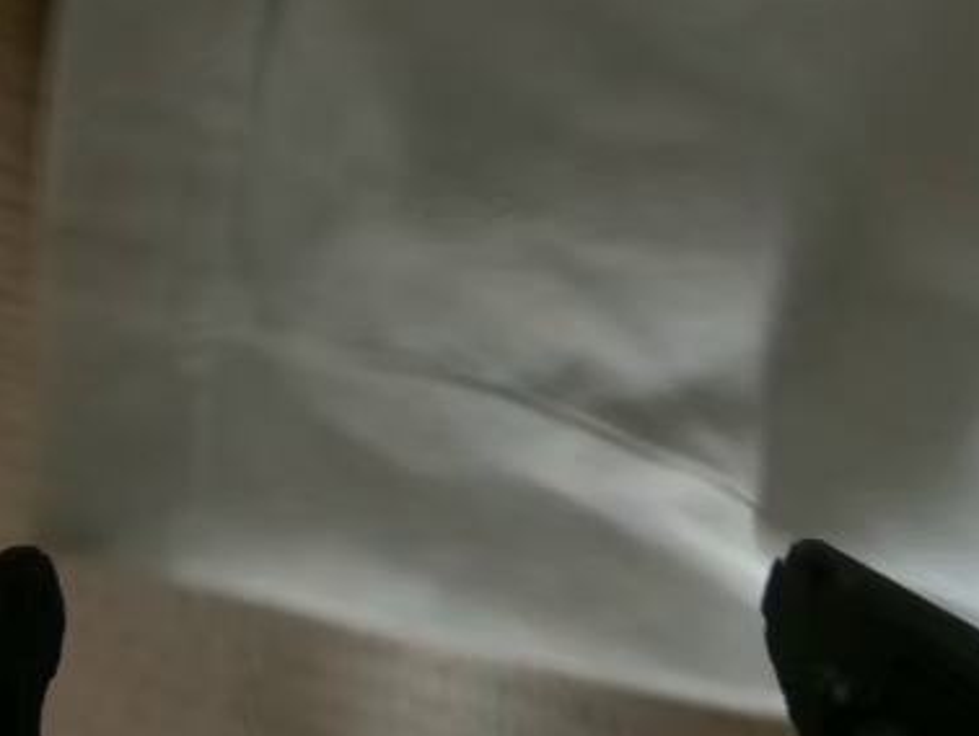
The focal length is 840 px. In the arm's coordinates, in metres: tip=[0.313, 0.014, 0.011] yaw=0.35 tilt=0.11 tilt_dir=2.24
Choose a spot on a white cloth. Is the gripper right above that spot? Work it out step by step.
White cloth: pixel (643, 198)
Going straight down, the gripper lands at: (413, 483)
Offset right in the picture ~ 0.026 m
Offset up in the picture ~ 0.040 m
Picture right, in the arm's axes = (cos(yaw), sin(yaw)) = (cos(0.35), sin(0.35)) = (0.939, 0.343)
Picture up, in the arm's axes = (-sin(yaw), cos(yaw)) = (-0.343, 0.939)
Move = offset right * picture right + offset up * picture up = 0.026 * (0.939, 0.343) + 0.040 * (-0.343, 0.939) = (0.011, 0.046) m
Goal = tip + move = (0.313, 0.014) + (0.011, 0.046) = (0.324, 0.060) m
Distance to move = sqrt(0.011**2 + 0.046**2) = 0.047 m
Lined up (within 0.02 m)? 0.047 >= 0.02, so no
